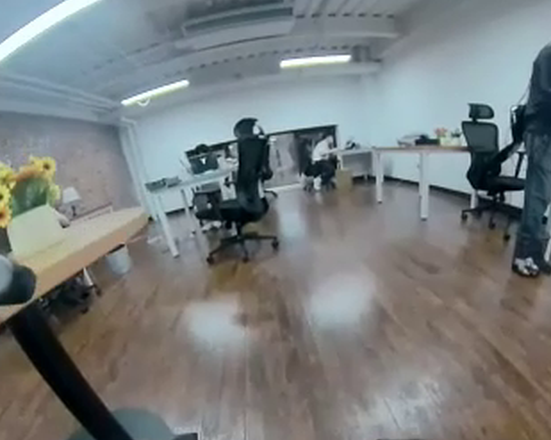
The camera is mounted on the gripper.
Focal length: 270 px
<question>How far back from the lens is pixel x=70, y=350? Give it in metres. Leave out the unit.</question>
<answer>1.42</answer>
<question>Between pixel x=164, y=116 and pixel x=341, y=380, which is at greater depth?</question>
<answer>pixel x=164, y=116</answer>
<question>Identify the one closer to the camera: pixel x=459, y=105 or pixel x=473, y=278.</question>
<answer>pixel x=473, y=278</answer>
<question>Estimate the camera's range to pixel x=366, y=314. Give it in metres. Leave out the unit.</question>
<answer>1.27</answer>
<question>Along the viewing direction, how far away is pixel x=314, y=309? Give it in metres. Leave out the unit.</question>
<answer>1.40</answer>
